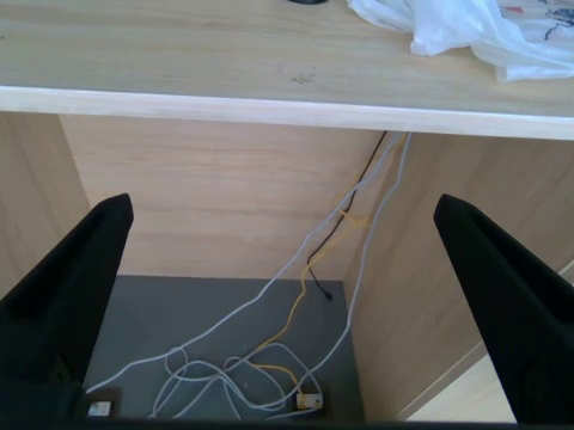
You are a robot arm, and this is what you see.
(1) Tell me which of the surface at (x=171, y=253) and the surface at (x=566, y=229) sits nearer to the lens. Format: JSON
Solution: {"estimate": "surface at (x=566, y=229)"}
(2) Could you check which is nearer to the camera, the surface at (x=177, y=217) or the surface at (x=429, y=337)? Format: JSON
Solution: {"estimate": "surface at (x=429, y=337)"}
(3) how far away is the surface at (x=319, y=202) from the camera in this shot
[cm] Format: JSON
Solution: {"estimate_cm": 101.5}
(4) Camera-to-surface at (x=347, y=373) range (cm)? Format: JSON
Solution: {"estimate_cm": 109.9}
